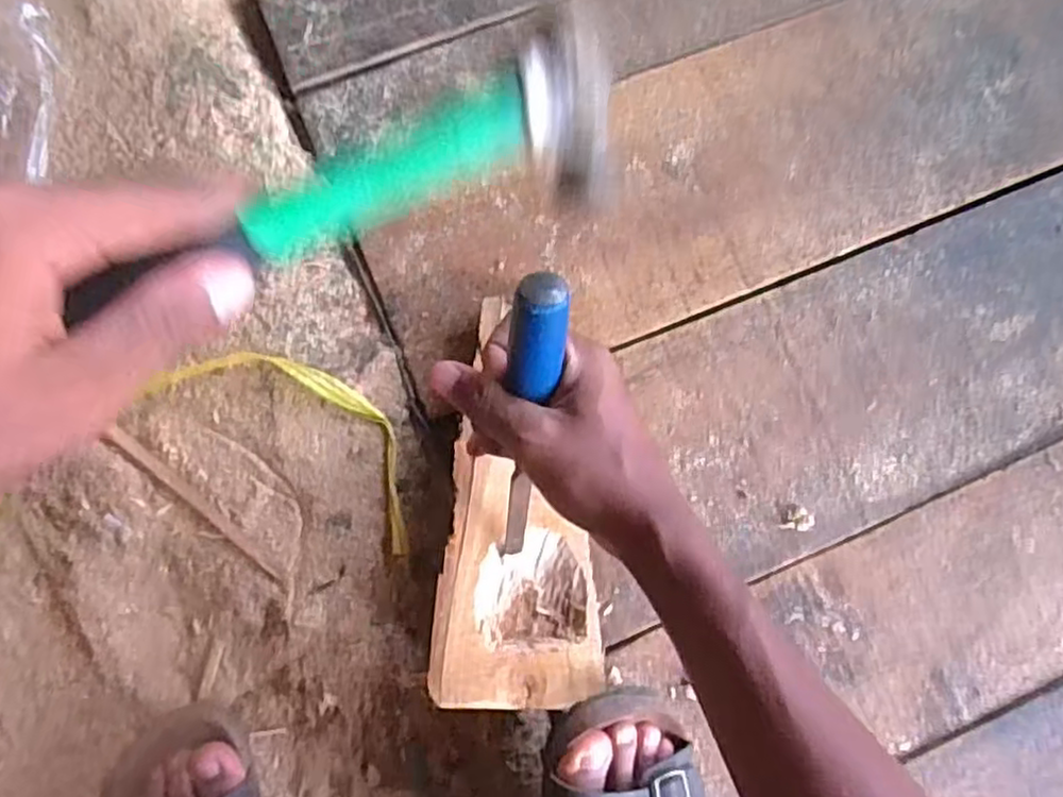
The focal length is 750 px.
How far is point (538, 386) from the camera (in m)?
0.38
